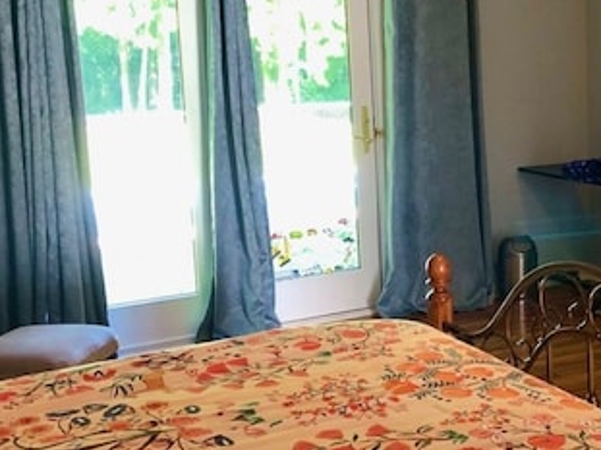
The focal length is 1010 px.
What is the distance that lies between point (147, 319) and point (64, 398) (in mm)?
2666

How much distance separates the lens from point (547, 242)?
575 centimetres

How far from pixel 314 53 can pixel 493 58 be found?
106 cm

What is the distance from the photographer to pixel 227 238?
4872 mm

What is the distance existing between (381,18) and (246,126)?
3.22 ft

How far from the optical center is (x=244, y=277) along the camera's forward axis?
493 centimetres

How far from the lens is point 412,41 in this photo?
520 cm

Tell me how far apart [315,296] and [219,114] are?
1.13m

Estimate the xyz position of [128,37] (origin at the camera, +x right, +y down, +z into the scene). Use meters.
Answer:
(-0.78, -0.86, 4.75)

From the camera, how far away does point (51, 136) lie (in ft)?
14.5

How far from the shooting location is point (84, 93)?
4.59 meters

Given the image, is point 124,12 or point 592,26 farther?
point 592,26

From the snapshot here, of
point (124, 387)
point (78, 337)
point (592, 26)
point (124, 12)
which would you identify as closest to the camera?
point (124, 387)

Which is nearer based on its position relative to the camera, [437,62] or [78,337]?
[78,337]

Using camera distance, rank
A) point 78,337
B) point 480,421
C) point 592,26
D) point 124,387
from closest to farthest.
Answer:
point 480,421 < point 124,387 < point 78,337 < point 592,26

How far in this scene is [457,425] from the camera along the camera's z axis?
1.89 m

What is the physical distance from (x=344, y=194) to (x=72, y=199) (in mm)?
1450

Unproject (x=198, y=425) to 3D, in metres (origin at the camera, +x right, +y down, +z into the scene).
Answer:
(-0.20, 0.39, 2.03)

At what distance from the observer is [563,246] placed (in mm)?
5780

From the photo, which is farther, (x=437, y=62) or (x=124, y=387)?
(x=437, y=62)

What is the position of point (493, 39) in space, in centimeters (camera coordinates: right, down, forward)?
(106, -102, 549)

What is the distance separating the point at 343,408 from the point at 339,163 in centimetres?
330

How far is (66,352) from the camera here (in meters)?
3.74
